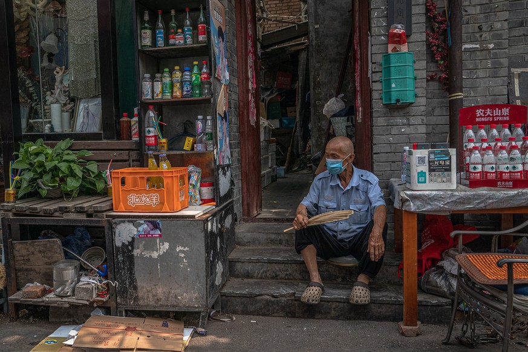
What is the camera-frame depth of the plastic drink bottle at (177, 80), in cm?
428.5
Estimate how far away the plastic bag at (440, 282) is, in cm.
378.1
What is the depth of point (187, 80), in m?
4.270
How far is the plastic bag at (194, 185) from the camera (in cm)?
420.7
